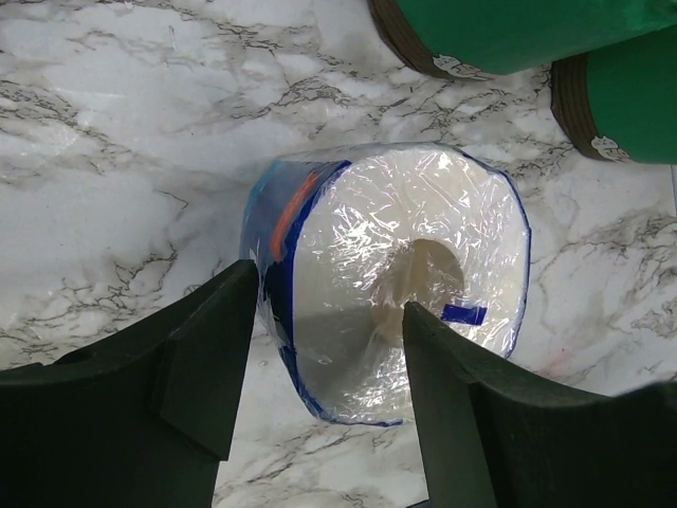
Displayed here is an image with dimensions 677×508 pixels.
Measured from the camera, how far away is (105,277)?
21.1cm

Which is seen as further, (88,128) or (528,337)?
(528,337)

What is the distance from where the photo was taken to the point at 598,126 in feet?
0.877

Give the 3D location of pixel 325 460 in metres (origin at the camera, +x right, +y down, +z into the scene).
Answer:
(-0.011, 0.141, 0.287)

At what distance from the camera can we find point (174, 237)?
0.219 m

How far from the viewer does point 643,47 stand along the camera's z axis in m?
0.225

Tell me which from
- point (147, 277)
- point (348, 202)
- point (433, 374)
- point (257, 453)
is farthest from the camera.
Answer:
point (257, 453)

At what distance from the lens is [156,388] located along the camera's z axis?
0.075 meters

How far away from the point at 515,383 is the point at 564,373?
33.2 centimetres

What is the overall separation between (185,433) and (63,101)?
7.03 inches

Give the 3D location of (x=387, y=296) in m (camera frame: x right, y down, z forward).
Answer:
(0.016, 0.013, 0.143)

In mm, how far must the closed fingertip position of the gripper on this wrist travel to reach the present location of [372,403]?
38

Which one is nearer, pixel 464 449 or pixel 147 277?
pixel 464 449

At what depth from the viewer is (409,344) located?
131 mm

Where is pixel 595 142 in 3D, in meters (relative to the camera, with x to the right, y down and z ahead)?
(0.172, -0.079, 0.279)

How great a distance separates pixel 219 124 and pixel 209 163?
21 millimetres

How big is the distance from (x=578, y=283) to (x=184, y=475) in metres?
0.339

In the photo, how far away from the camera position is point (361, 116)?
0.787ft

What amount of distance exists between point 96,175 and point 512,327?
20.3cm

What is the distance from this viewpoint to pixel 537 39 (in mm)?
176

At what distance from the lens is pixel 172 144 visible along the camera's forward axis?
0.684 feet

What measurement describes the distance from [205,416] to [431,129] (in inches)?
8.56

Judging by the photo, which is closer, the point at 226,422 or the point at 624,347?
the point at 226,422

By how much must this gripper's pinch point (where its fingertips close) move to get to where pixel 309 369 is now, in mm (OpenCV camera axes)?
(-4, 18, -11)

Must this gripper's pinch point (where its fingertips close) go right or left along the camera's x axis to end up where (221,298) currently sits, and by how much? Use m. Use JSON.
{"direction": "left", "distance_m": 0.028}

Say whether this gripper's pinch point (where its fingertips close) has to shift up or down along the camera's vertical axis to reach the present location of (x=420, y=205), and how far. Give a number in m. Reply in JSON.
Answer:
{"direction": "up", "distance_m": 0.037}

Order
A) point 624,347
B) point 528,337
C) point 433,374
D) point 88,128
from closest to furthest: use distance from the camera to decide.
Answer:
point 433,374 < point 88,128 < point 528,337 < point 624,347
